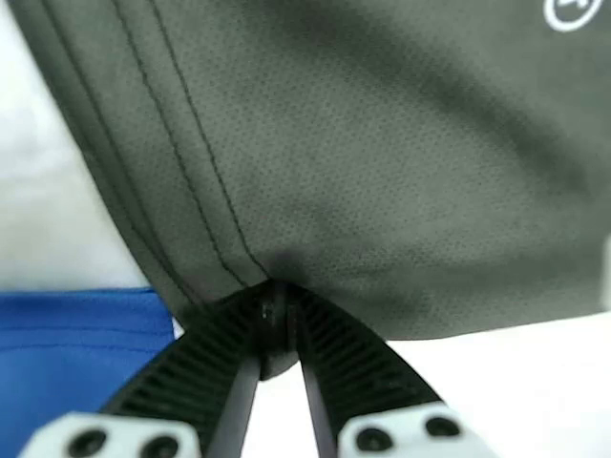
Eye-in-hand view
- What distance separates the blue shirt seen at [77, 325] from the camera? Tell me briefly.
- About 118 mm from the camera.
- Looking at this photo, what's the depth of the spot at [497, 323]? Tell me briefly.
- Maybe 122 mm.
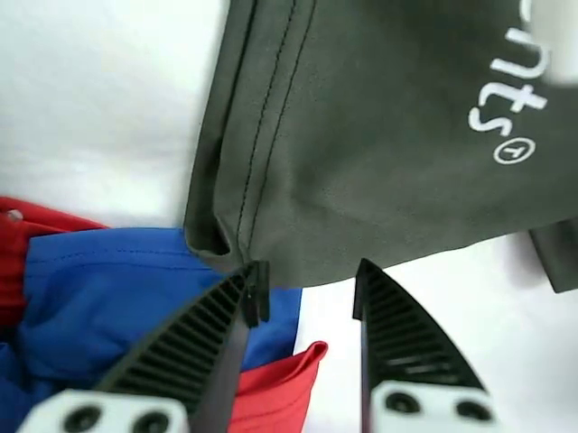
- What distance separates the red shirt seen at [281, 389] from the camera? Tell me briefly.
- About 162 mm from the camera.
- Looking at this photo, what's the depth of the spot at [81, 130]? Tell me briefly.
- Maybe 153 mm.
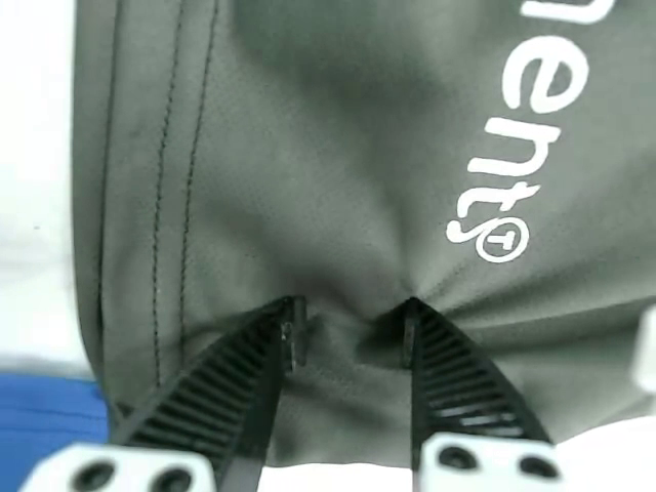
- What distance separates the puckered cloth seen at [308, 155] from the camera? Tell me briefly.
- About 106 mm from the camera.
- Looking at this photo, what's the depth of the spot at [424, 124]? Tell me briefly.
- Maybe 105 mm.
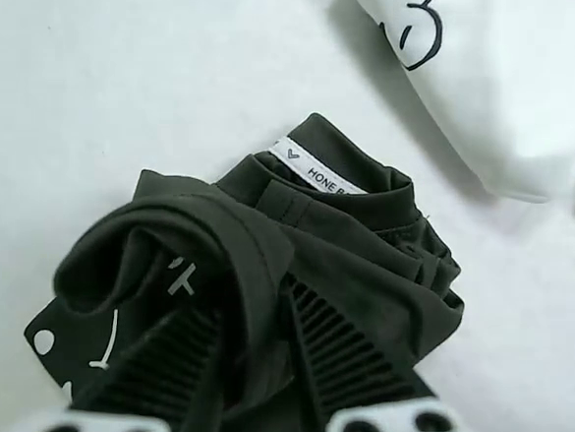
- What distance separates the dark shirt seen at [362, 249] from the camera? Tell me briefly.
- About 179 mm from the camera.
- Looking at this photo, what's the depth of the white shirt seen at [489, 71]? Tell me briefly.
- Maybe 183 mm.
